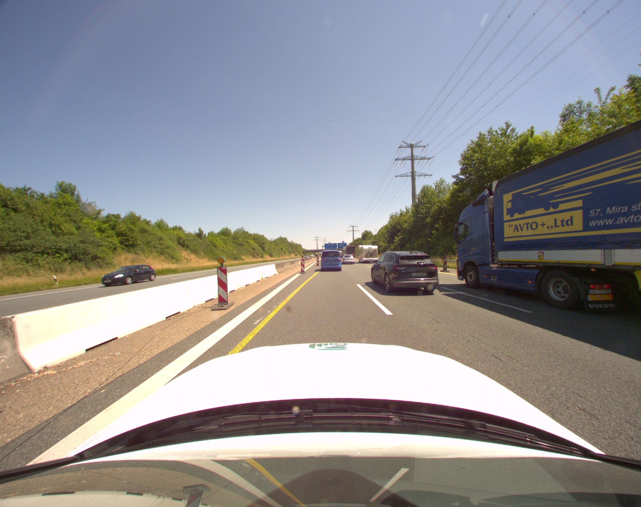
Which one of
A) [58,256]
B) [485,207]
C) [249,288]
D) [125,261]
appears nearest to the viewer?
[485,207]

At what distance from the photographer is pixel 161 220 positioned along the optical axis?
54301mm

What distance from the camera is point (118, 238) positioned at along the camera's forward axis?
107 feet

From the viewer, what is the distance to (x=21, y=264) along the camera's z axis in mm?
20153

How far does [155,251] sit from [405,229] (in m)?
50.7

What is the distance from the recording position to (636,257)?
4.73 meters

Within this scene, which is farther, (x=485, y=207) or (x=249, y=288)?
(x=249, y=288)

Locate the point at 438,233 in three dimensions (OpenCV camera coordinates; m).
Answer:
(17.32, -2.87, 36.70)

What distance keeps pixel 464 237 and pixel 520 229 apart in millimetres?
3231

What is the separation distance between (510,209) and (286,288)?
8788mm

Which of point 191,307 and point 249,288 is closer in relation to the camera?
point 191,307

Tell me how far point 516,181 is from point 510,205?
2.45 ft

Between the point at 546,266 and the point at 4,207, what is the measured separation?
39056 millimetres

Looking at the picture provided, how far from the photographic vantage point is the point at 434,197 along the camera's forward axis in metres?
45.6

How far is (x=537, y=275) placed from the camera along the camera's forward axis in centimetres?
697

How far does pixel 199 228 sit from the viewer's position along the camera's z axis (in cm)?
5794

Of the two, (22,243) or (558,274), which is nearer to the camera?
(558,274)

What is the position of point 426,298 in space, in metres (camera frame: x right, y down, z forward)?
(3.32, 1.50, 7.86)

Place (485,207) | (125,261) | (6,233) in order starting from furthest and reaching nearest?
(125,261) → (6,233) → (485,207)

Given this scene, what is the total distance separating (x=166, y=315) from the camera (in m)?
6.01

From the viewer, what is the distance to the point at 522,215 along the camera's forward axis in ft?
24.4

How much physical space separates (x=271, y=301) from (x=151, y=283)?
1570 cm

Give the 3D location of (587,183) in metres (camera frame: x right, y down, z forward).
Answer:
(6.11, -1.59, 5.59)
